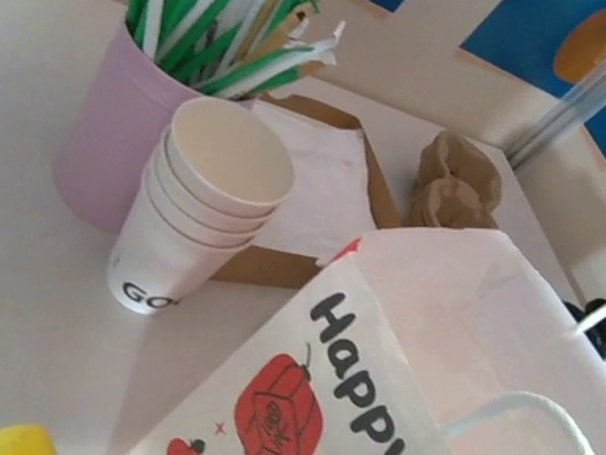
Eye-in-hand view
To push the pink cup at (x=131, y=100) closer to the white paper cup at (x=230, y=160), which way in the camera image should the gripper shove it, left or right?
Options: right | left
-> right
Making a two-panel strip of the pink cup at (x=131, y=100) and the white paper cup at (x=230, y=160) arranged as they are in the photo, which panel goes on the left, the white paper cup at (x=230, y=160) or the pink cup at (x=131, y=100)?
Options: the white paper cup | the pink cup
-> the pink cup
